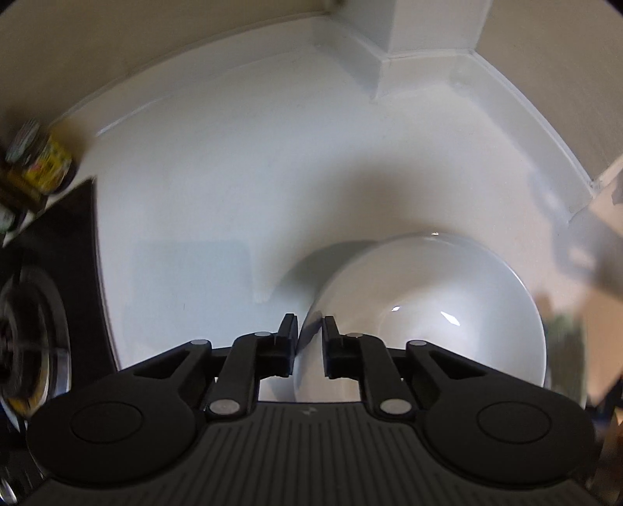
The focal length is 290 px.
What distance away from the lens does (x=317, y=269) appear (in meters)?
0.23

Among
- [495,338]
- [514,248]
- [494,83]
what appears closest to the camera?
[495,338]

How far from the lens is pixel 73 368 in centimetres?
18.8

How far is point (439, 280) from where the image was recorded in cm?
17.4

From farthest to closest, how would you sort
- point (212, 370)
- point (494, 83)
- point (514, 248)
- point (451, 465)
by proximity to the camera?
point (494, 83) → point (514, 248) → point (212, 370) → point (451, 465)

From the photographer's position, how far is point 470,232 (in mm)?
239

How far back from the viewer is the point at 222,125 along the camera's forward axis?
28.7 cm

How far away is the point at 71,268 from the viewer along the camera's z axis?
22.5cm

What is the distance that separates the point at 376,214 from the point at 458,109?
0.20 metres

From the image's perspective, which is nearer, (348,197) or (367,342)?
(367,342)

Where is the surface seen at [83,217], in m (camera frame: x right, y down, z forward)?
(-0.253, -0.041, 0.247)

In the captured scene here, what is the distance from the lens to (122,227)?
0.803 ft

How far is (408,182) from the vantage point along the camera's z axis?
25.8 centimetres

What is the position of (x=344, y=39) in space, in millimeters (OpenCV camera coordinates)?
(40, -271, 293)

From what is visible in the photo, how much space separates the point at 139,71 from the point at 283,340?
37.2 cm

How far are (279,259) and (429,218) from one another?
13.6 cm

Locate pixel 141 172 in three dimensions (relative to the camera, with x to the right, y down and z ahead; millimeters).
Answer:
(-185, -89, 268)

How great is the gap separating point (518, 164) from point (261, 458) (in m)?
0.37

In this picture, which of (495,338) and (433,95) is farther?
(433,95)

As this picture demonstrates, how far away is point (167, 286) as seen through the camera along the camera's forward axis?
0.733ft

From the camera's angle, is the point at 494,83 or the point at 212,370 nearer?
the point at 212,370

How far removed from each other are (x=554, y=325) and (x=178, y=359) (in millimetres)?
304

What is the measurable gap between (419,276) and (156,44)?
383 mm
